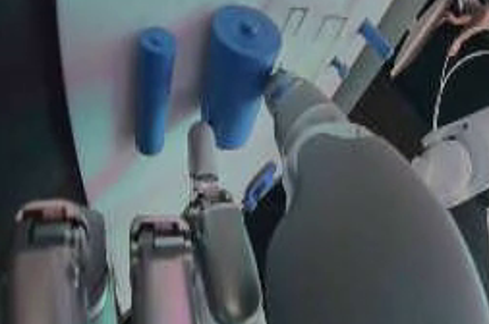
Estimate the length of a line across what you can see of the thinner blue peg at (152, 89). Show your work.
Actual size ≈ 5.0 cm
Edges: (148, 155), (157, 28)
Size in pixels = √((157 - 148)² + (155 - 28)²) = 127 px
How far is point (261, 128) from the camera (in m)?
0.25
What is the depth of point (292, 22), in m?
0.14
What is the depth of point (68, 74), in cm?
7.2
